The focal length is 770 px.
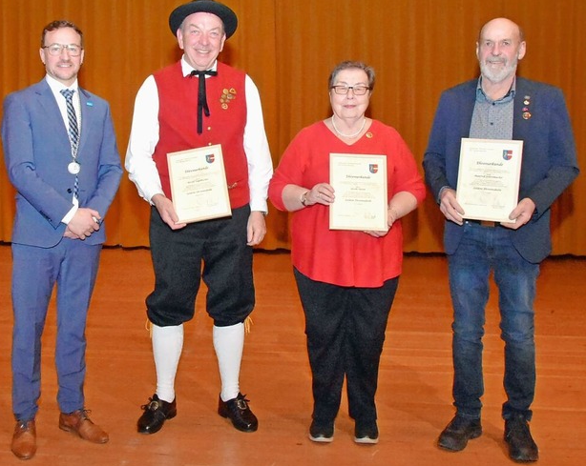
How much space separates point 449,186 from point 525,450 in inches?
41.0

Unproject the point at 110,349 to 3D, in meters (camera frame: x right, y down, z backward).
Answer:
(-1.01, 0.64, -4.26)

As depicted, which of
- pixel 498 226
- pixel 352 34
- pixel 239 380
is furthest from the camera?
pixel 352 34

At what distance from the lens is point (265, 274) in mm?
6245

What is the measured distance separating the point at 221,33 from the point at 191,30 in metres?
0.13

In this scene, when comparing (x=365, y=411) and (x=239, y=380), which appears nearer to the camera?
(x=365, y=411)

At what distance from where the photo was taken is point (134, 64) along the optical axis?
283 inches

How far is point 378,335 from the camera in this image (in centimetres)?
293

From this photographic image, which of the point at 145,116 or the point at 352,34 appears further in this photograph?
the point at 352,34

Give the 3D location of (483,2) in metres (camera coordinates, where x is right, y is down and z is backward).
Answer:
(1.67, -2.02, -6.79)

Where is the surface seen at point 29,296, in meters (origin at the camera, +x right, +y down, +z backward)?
(-0.98, 0.24, -2.87)

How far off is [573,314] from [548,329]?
17.5 inches

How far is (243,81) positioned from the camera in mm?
3058

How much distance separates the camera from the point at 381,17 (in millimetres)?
6889

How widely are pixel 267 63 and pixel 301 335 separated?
3298mm

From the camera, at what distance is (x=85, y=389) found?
3.66 metres

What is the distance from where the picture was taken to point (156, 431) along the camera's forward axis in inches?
126

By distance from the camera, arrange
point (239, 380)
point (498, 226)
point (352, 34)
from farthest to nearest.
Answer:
point (352, 34) → point (239, 380) → point (498, 226)

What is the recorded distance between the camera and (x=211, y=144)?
2.98 meters

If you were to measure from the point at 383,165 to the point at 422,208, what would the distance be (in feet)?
14.3

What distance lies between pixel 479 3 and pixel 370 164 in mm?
4620

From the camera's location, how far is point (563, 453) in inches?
119
